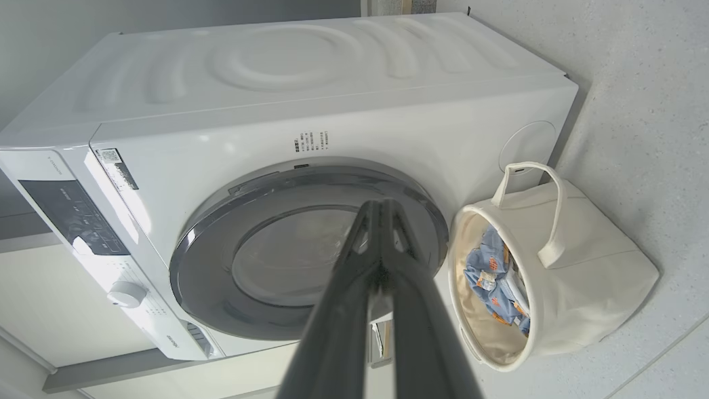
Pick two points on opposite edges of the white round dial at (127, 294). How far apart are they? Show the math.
Real span ≈ 4.9 cm
Edges: (110, 290), (142, 299)
Span in pixels = √((142 − 110)² + (299 − 290)²) = 33 px
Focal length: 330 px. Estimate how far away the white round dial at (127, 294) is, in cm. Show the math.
Distance = focal length × real span ÷ span in pixels = 330 × 4.9 ÷ 33 = 49.0 cm
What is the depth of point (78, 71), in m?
0.489
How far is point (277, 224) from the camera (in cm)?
46.8
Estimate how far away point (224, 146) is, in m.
0.390
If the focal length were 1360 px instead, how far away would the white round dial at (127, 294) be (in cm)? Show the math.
Distance = focal length × real span ÷ span in pixels = 1360 × 4.9 ÷ 33 = 201.9 cm
